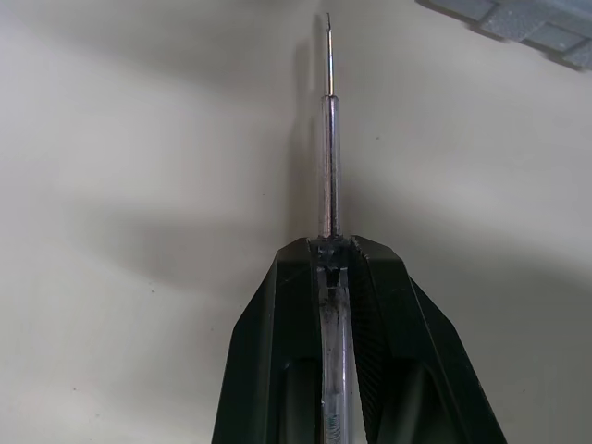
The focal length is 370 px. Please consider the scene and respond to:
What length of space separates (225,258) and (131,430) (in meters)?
0.051

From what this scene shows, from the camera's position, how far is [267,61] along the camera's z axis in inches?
3.90

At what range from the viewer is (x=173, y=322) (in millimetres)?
96

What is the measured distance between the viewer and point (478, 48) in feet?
0.328

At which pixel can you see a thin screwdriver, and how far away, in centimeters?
[326,140], 9.9 centimeters

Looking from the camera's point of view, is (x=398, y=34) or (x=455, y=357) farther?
(x=398, y=34)

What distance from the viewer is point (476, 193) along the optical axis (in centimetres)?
10.0

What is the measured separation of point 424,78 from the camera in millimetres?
99

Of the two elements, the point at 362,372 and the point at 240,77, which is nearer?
the point at 362,372

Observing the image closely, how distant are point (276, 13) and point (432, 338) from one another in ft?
0.297

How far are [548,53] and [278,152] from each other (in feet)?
0.271

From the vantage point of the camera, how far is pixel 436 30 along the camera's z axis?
0.324 ft

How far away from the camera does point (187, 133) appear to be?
0.098m

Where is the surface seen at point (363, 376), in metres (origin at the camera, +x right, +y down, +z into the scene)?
(0.014, 0.032, 0.074)

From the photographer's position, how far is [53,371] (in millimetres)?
94

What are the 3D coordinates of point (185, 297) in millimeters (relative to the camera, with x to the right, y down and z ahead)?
(-29, 20, 96)

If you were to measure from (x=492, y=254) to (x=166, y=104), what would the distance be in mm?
98
